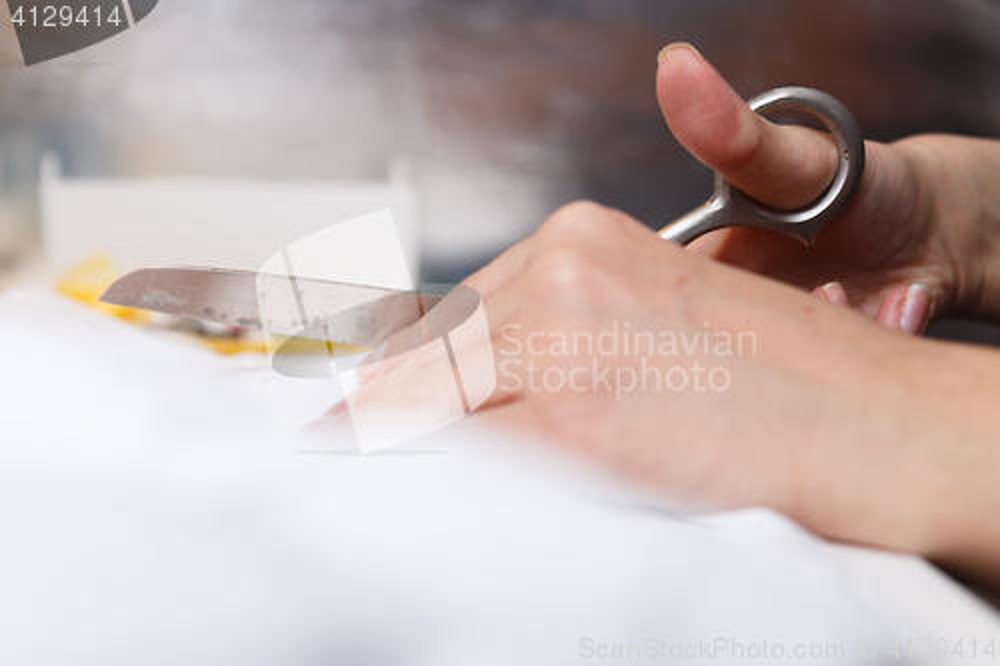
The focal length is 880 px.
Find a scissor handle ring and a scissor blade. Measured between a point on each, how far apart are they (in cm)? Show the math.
Scissor handle ring: pixel (837, 187), depth ~ 24.7 cm
Scissor blade: pixel (273, 303), depth ~ 20.5 cm
Gap across the image ~ 15.1 cm
Depth gap = 24.7 - 20.5 = 4.2 cm
Total distance = sqrt(gap across the image**2 + depth gap**2) = sqrt(15.1**2 + 4.2**2) = 15.7 cm
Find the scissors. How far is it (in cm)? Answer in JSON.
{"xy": [407, 311], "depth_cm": 21.1}
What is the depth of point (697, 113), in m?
0.230
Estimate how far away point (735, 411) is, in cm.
16.3
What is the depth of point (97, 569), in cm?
13.9
